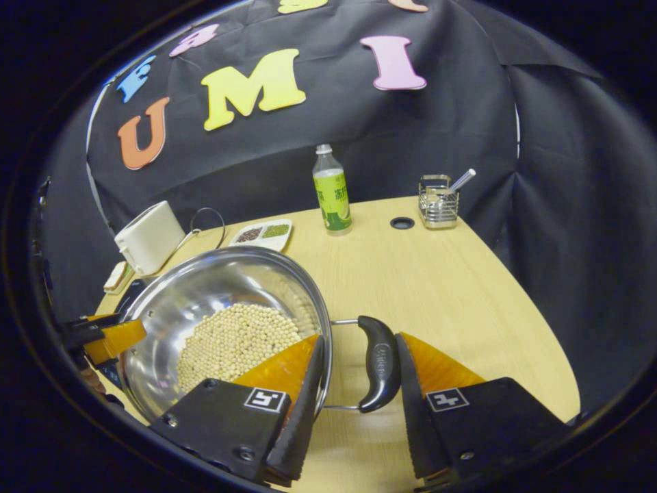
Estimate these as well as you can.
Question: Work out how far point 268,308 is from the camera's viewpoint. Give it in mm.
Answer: 230 millimeters

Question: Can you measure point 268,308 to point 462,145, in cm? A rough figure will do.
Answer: 76 centimeters

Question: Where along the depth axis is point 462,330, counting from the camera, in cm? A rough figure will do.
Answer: 22 centimeters

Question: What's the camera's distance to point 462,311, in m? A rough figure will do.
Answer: 0.24 meters

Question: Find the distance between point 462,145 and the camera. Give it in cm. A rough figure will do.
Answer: 56 centimeters

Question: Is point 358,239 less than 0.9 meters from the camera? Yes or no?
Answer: Yes

